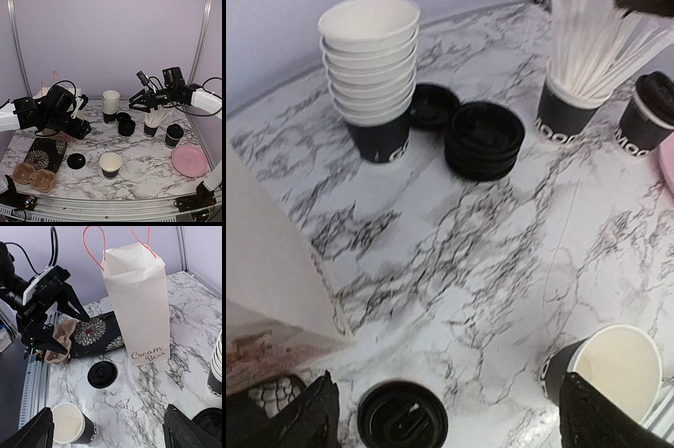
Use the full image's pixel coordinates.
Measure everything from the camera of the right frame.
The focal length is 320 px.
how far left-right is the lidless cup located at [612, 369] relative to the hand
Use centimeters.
Approximately 15.0 cm right.
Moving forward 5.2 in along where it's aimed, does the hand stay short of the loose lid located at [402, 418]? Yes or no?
No
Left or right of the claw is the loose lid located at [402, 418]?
Left, that's it.
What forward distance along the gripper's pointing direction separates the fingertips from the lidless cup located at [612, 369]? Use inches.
Roughly 4.1 in ahead of the tips.
